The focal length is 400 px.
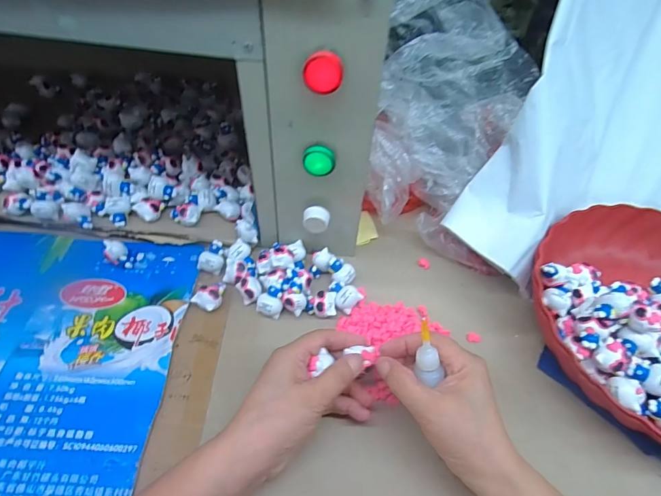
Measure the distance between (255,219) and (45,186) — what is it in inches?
9.49

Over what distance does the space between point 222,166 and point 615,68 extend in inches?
18.61

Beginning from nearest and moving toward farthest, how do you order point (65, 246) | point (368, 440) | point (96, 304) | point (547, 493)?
point (547, 493), point (368, 440), point (96, 304), point (65, 246)

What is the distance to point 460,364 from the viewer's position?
0.29 meters

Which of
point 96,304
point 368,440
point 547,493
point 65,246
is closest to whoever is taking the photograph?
point 547,493

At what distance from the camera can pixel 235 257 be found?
422 millimetres

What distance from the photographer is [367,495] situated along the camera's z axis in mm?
306

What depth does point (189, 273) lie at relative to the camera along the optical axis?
427mm

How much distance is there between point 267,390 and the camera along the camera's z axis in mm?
285

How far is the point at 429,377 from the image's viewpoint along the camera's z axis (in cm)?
29.9

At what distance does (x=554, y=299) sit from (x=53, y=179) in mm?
554

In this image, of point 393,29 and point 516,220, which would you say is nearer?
point 516,220

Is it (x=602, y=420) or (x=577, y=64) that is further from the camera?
(x=577, y=64)

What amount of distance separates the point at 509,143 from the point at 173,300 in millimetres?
388

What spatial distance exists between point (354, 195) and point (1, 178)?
410mm

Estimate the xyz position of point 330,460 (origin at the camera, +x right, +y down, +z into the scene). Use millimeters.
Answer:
(0, 166, 313)

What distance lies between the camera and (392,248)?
0.47 m

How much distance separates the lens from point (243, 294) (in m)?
0.40

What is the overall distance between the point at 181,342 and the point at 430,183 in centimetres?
31.1

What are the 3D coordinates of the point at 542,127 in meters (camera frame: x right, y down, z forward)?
(0.211, -0.120, 0.397)

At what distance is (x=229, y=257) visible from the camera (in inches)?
16.73

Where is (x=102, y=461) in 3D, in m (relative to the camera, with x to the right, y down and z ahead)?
(-0.177, 0.167, 0.311)

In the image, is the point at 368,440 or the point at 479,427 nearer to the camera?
the point at 479,427
